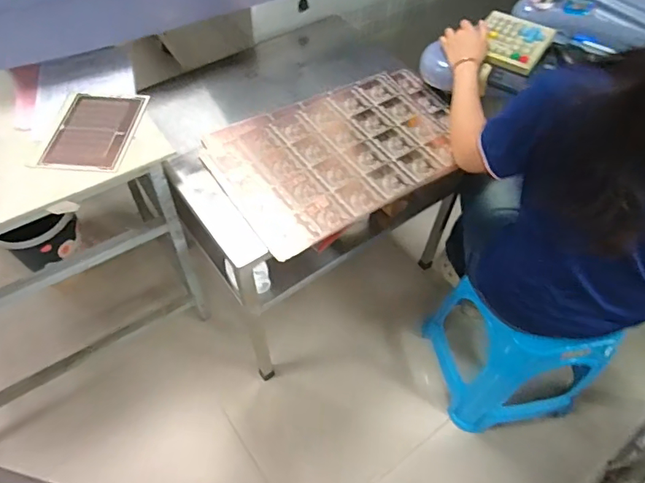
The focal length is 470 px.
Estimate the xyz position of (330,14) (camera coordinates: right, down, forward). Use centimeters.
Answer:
(2.3, -65.0, 134.3)

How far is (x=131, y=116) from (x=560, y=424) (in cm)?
135.5

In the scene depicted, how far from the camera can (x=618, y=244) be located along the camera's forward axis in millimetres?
743

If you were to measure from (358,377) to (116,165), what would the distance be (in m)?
0.906

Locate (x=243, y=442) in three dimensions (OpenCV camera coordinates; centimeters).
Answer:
(-22.2, 57.1, 133.2)

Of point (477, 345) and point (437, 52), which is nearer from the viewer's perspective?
point (437, 52)

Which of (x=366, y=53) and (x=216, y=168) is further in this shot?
(x=366, y=53)

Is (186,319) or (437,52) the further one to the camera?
(186,319)

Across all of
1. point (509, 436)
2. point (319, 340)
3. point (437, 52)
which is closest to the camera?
point (437, 52)

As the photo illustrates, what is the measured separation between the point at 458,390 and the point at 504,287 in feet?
1.478

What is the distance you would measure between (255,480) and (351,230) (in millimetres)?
731

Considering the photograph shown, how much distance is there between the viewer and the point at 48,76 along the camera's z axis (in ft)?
3.407

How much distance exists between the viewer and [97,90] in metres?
1.028

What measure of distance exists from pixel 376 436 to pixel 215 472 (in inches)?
18.23

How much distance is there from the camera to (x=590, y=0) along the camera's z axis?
1.112m

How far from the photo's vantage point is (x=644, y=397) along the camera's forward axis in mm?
1378

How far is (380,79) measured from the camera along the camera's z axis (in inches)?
46.87

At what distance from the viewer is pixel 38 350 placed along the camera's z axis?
4.540ft

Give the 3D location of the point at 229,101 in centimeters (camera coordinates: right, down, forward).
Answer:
(-22.4, -34.0, 113.9)

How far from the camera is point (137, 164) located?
93.4 cm

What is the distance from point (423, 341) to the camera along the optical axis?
1434mm

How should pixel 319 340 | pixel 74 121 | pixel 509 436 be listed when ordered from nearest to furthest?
pixel 74 121 < pixel 509 436 < pixel 319 340

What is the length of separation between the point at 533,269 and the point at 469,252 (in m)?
0.193
